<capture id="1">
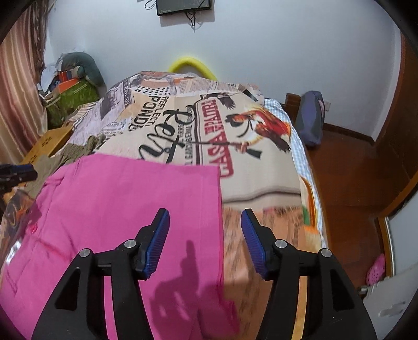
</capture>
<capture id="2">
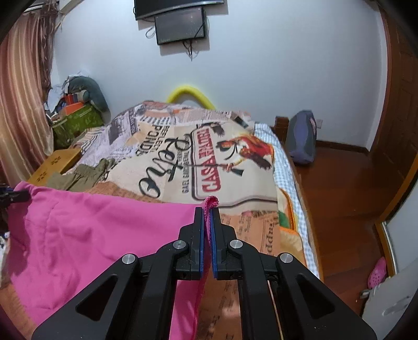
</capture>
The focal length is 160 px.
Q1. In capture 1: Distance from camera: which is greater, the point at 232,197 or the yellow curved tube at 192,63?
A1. It would be the yellow curved tube at 192,63.

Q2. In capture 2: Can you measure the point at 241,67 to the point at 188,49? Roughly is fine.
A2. They're about 46 centimetres apart.

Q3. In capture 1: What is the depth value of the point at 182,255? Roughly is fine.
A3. That's 15 centimetres.

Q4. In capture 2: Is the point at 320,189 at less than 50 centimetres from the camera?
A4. no

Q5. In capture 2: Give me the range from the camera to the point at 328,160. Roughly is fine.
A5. Around 118 centimetres.

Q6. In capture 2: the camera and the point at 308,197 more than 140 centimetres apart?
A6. no

